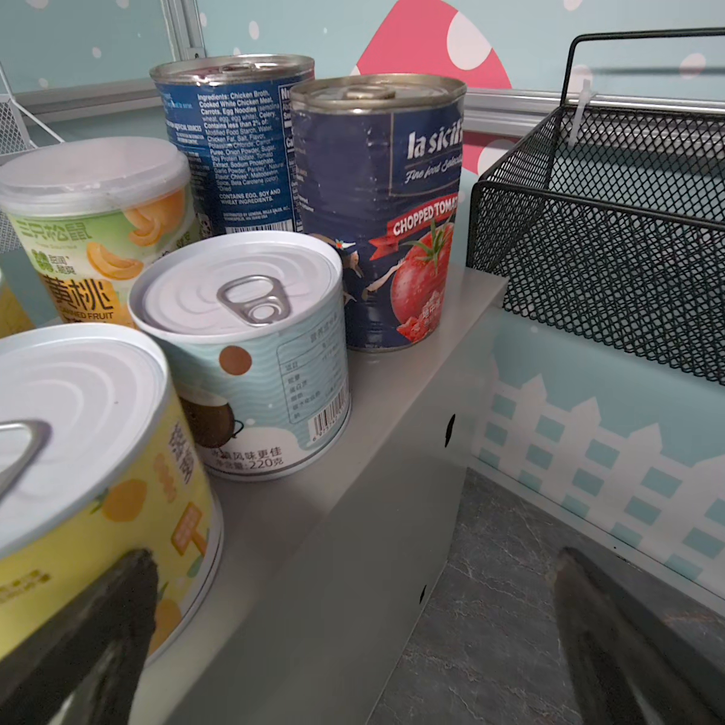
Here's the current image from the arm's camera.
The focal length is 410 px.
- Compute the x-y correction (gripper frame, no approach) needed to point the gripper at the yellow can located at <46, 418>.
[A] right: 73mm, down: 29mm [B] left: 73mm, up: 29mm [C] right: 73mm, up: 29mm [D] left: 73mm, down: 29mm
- [B]
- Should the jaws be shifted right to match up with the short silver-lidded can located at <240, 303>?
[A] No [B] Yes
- [A]
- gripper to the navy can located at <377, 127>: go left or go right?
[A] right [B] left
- [A]
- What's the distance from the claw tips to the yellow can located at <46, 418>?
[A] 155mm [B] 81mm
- [B]
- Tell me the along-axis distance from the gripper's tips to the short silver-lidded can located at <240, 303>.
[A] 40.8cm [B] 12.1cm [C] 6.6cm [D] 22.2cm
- [C]
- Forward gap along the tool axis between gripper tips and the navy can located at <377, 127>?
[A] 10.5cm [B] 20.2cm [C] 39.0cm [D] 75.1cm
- [A]
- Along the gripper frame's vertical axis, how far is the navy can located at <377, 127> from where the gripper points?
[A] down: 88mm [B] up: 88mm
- [B]
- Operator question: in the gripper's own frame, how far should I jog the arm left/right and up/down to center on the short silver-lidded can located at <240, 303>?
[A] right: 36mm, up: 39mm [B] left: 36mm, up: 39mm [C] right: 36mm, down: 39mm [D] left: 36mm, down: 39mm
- [B]
